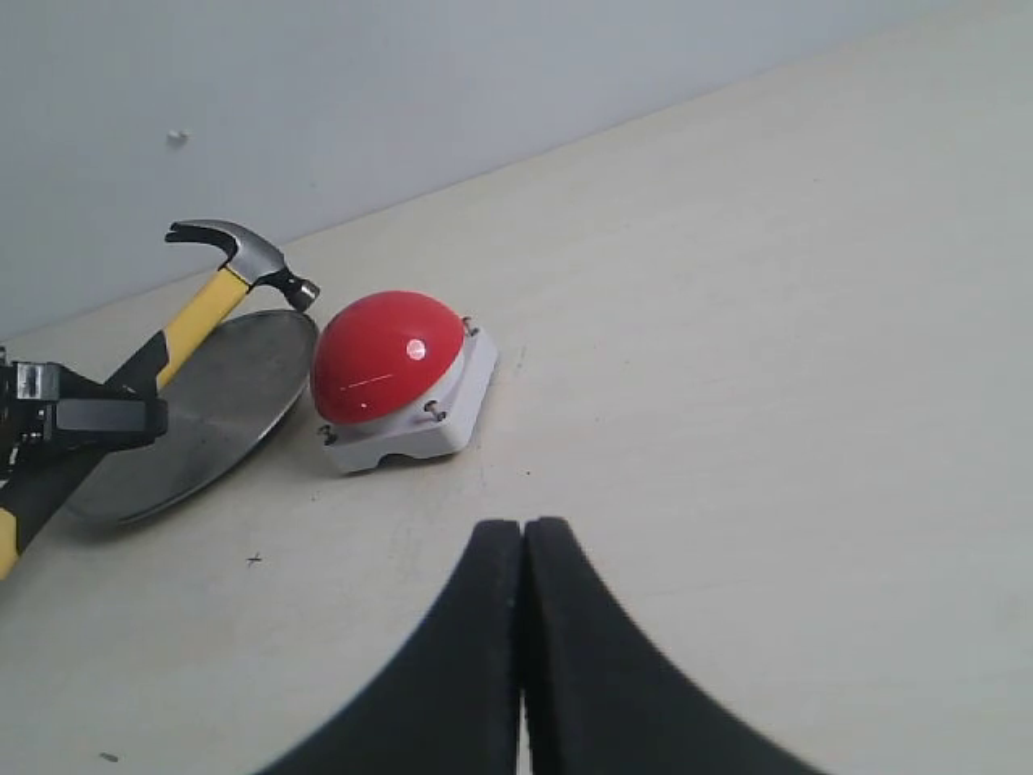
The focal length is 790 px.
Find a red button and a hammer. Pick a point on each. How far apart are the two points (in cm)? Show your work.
Red button: at (393, 343), depth: about 41.1 cm
Hammer: at (34, 493), depth: about 38.6 cm
Difference across the image: about 18.3 cm
Depth difference = 41.1 - 38.6 = 2.5 cm
Total distance = sqrt(difference across the image^2 + depth difference^2) = sqrt(18.3^2 + 2.5^2) = 18.5 cm
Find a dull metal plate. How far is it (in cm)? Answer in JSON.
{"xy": [231, 394], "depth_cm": 59.1}
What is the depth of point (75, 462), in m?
0.40
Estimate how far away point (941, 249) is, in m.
0.39
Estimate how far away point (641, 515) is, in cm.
33.9
